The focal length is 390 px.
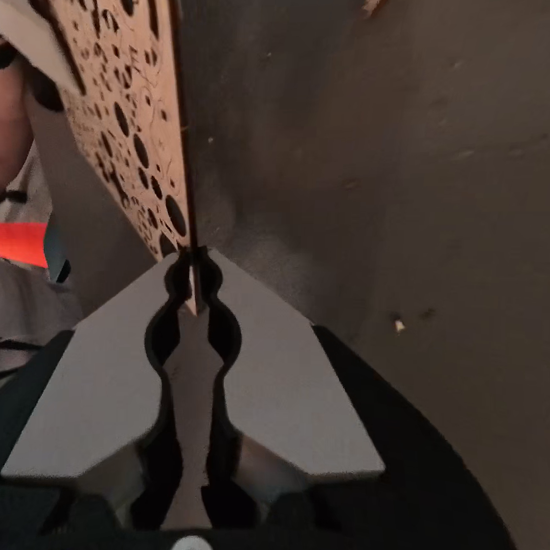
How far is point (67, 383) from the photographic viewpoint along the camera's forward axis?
7.3cm

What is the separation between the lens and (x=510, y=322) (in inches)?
4.38

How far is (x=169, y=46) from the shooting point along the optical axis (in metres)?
0.091

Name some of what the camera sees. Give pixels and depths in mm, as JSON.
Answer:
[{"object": "dark table", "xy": [441, 173], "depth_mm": 122}]

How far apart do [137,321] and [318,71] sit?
11.0cm

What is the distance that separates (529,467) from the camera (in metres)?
0.107

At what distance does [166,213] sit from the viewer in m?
0.144

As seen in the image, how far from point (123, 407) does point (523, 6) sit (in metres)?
0.134

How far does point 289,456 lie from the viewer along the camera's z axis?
2.64 inches

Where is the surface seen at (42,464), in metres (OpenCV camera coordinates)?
(-0.039, 0.032, 0.058)

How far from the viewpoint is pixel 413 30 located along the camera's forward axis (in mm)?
129

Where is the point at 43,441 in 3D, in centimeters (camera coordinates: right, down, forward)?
(-4.1, 3.0, 6.1)

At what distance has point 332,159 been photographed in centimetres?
14.2
